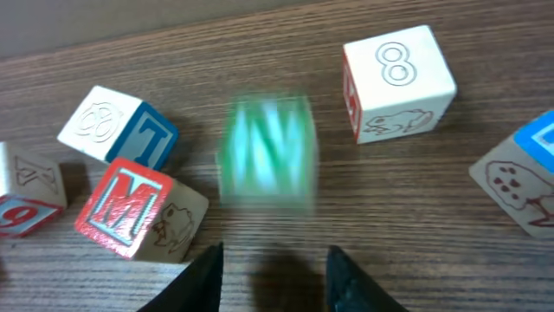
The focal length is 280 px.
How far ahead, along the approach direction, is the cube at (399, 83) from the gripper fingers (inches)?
0.9 inches
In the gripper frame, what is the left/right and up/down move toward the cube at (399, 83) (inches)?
Right: 1.6 inches and up: 2.1 inches
